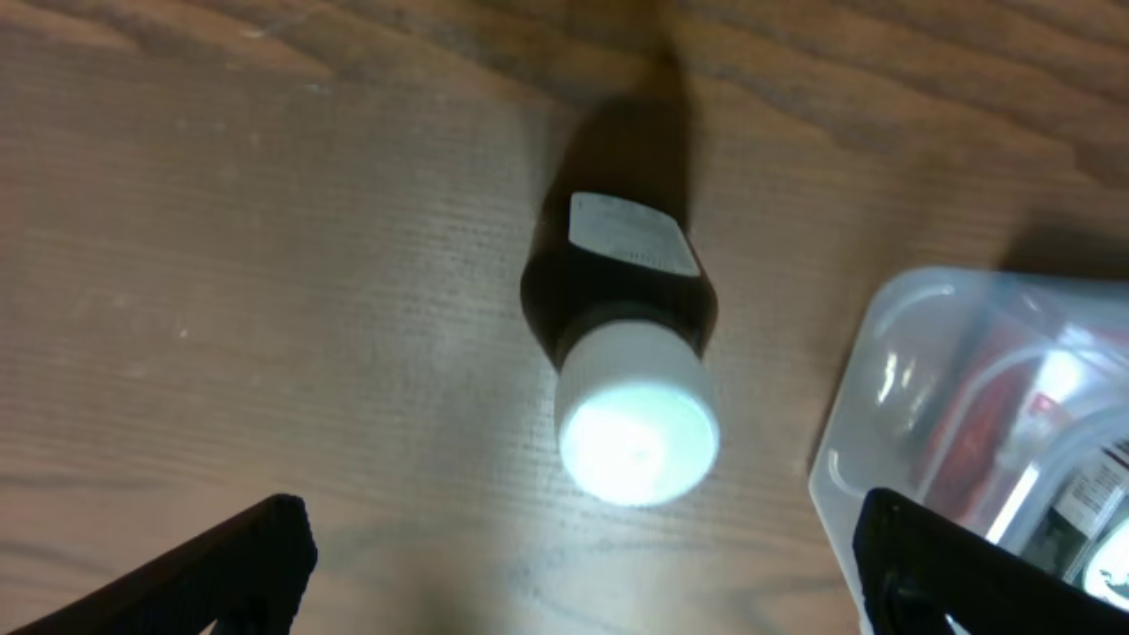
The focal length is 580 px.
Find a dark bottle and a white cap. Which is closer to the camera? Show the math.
Dark bottle: at (618, 291), depth ≈ 12.7 cm
White cap: at (637, 420), depth ≈ 10.1 cm
Comparison: 10.1 < 12.7
Closer to the camera: white cap
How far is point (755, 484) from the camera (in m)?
0.248
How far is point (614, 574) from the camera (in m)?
0.275
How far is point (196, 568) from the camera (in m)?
0.068
